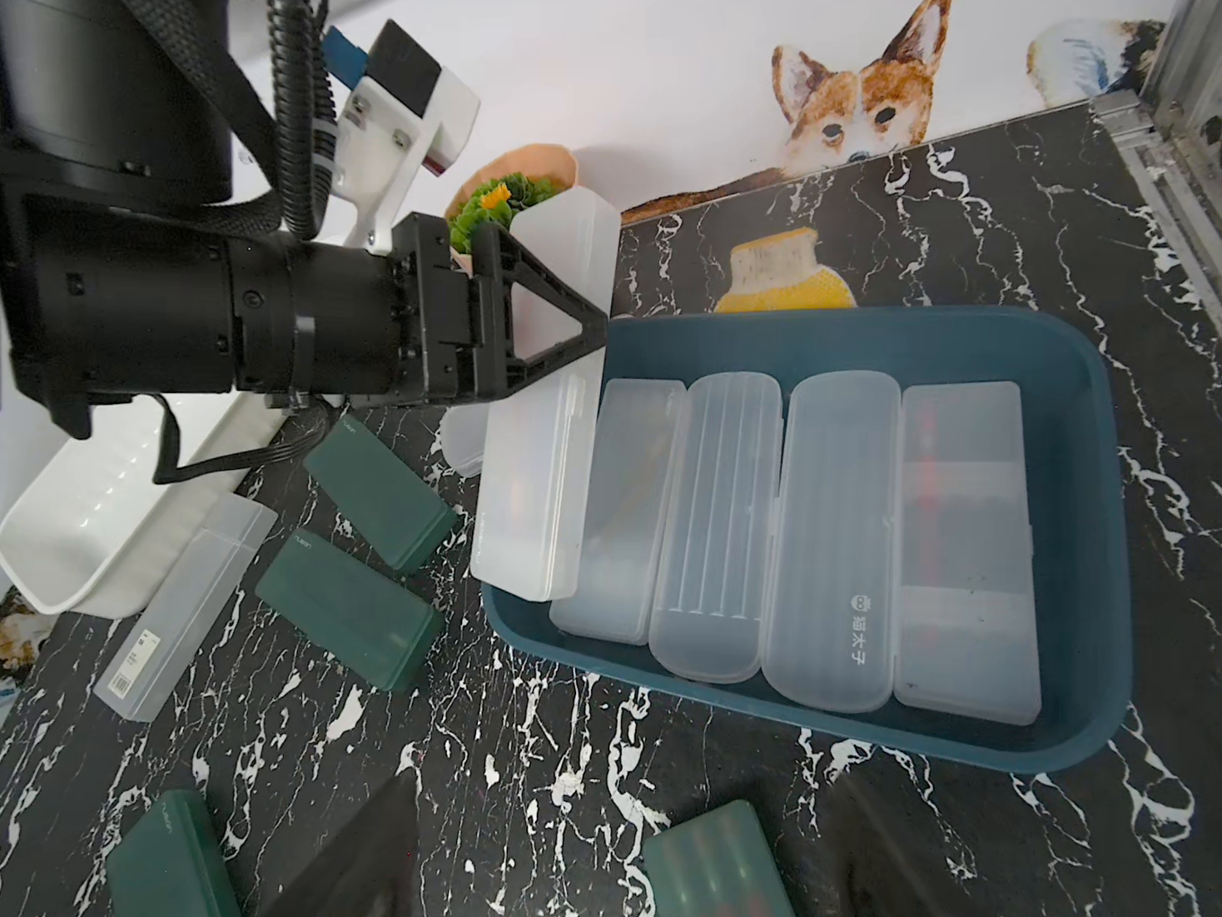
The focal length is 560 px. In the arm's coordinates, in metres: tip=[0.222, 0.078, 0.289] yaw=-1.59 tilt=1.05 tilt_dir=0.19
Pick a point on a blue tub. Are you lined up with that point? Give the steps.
Blue tub: pixel (1080, 514)
Spot straight below the gripper: (792, 836)
Gap right in the image ≈ 0.174 m
Gap up in the image ≈ 0.138 m
Image right, in the arm's axes = (cos(yaw), sin(yaw)) = (cos(-1.59), sin(-1.59)) = (-0.019, -1.000)
Image up, in the arm's axes = (-sin(yaw), cos(yaw)) = (1.000, -0.019)
Move = gap right × image right + gap up × image up = 0.174 × (-0.019, -1.000) + 0.138 × (1.000, -0.019) = (0.135, -0.177) m
Target = tip + move = (0.222, 0.078) + (0.135, -0.177) = (0.357, -0.099) m
Length of the move = √(0.135² + (-0.177)²) = 0.223 m
Lined up (within 0.02 m)? 0.223 ≥ 0.02, so no
